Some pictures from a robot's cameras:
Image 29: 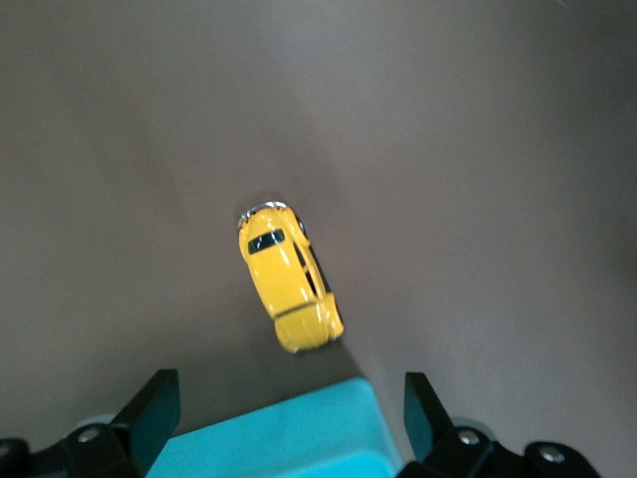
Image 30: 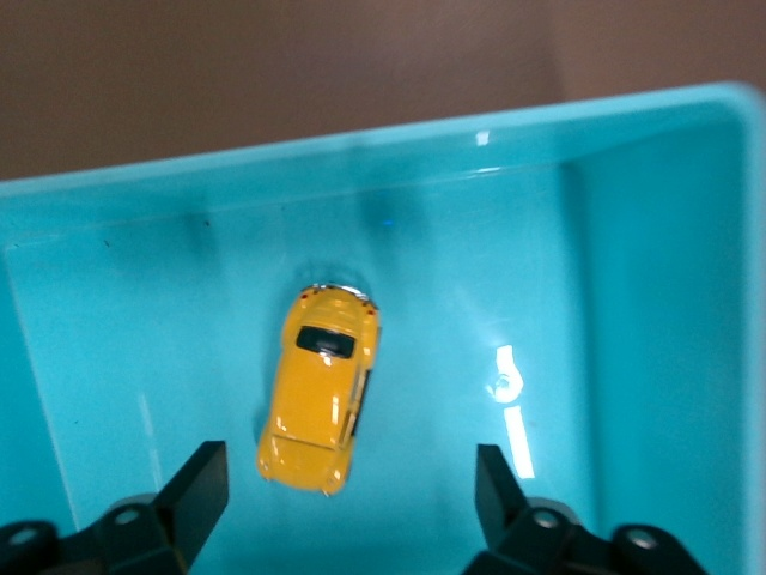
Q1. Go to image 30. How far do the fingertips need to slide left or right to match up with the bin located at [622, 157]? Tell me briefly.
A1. Just about 10.5 cm right.

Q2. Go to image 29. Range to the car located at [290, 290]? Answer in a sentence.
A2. Its depth is about 25.4 cm.

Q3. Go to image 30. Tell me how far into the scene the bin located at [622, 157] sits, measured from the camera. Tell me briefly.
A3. 18.2 cm or so.

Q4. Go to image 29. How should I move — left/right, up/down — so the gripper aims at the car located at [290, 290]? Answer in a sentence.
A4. Slide 0.9 cm left and 1.6 cm up.

